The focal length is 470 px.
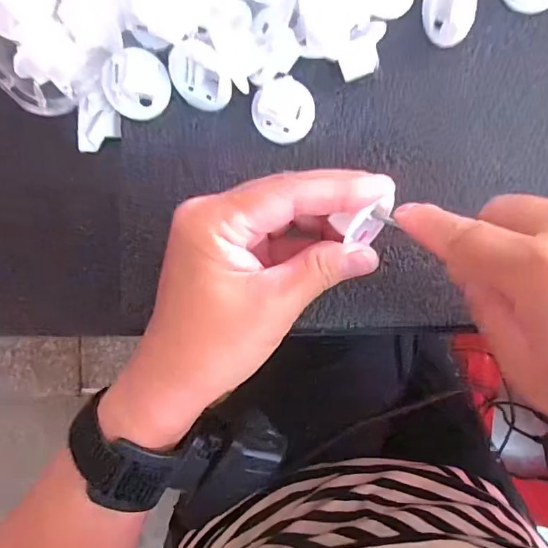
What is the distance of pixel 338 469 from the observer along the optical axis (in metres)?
0.354

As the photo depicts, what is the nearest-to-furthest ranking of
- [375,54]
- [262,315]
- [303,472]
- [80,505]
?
[262,315], [80,505], [375,54], [303,472]

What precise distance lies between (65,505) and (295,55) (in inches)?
9.96

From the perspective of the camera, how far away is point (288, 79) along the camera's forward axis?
0.265m

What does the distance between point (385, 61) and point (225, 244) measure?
14.6 centimetres

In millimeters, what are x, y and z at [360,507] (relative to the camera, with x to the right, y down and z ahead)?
(61, 166, 312)

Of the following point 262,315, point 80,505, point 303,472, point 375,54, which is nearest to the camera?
point 262,315

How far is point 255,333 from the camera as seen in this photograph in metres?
0.201

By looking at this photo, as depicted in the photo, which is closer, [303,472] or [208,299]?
[208,299]

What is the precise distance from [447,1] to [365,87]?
5.9 cm

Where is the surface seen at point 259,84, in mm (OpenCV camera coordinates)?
(-6, -96, 265)

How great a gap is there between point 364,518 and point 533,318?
0.691 ft

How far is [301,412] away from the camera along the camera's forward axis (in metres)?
0.369

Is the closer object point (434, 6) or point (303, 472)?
point (434, 6)

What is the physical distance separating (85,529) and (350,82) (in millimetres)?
266

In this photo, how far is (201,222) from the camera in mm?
200

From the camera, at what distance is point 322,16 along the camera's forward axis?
0.263m

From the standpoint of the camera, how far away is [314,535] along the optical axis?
28.9 centimetres

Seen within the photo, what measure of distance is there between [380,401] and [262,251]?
0.701 feet

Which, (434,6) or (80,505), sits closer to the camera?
(80,505)

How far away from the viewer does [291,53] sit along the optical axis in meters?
0.263

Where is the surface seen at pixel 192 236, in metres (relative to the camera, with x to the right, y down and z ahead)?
(-0.032, -0.014, 0.201)

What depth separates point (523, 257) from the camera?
156mm
